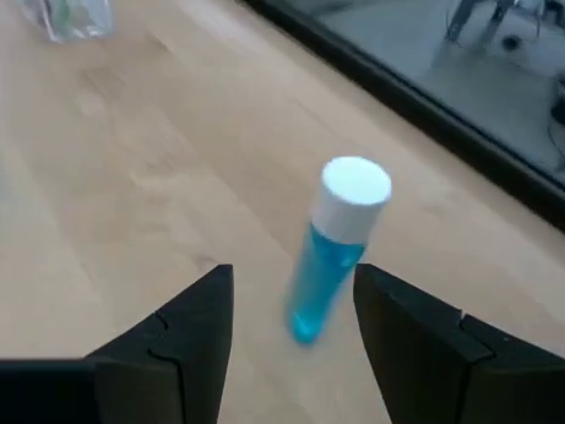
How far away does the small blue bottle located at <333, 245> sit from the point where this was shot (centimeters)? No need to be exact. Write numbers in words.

fourteen centimetres

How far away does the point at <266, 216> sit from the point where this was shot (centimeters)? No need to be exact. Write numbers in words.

twenty-three centimetres

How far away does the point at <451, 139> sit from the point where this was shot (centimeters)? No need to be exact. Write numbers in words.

twenty-nine centimetres

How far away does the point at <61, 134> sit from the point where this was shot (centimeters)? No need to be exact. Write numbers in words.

twenty-five centimetres

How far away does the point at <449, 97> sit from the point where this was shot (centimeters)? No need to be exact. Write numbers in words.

two hundred six centimetres

